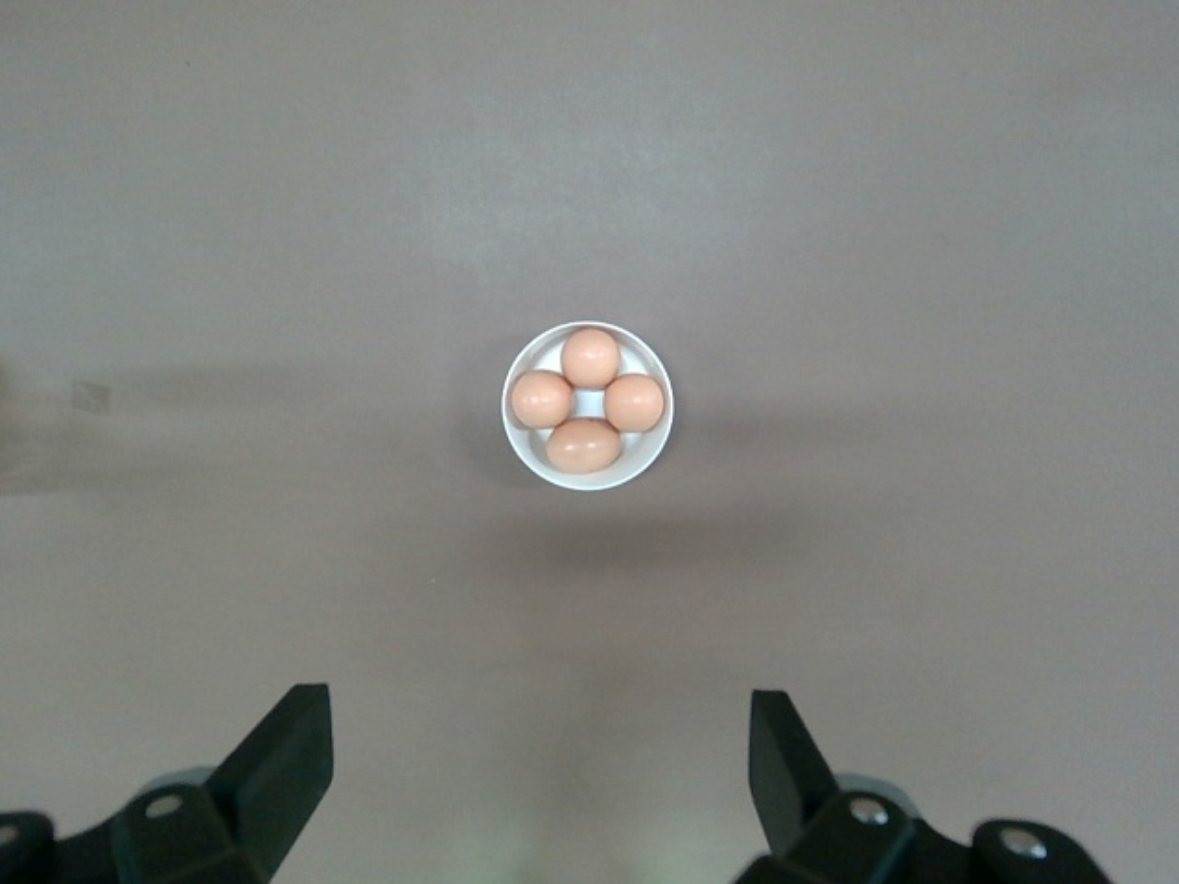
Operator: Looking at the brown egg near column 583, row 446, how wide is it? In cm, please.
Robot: 5.1 cm, roughly.
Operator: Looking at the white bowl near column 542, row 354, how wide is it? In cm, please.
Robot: 12.1 cm, roughly.
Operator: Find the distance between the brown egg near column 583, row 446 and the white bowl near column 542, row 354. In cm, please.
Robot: Estimated: 7.5 cm.
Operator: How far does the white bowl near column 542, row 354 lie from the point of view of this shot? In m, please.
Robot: The depth is 0.521 m.
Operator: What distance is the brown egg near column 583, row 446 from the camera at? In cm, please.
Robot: The depth is 50.5 cm.
